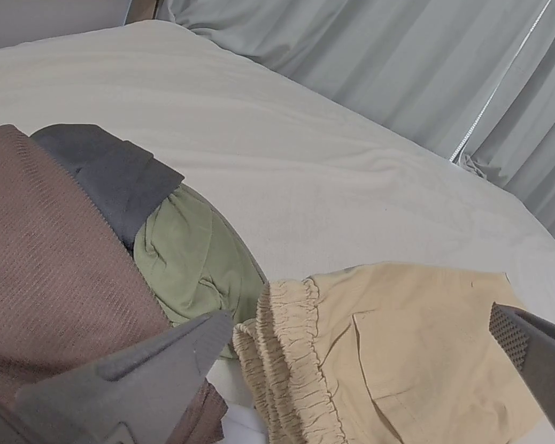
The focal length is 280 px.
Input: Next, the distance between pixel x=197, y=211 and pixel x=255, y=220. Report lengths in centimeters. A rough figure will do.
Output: 9
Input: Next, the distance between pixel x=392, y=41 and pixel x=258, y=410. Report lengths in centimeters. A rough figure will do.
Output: 114
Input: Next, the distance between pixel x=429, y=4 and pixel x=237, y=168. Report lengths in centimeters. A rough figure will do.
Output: 101
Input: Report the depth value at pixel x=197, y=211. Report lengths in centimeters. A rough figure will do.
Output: 24
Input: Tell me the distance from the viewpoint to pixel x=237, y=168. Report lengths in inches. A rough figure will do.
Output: 15
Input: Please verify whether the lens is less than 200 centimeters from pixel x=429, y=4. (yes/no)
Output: yes
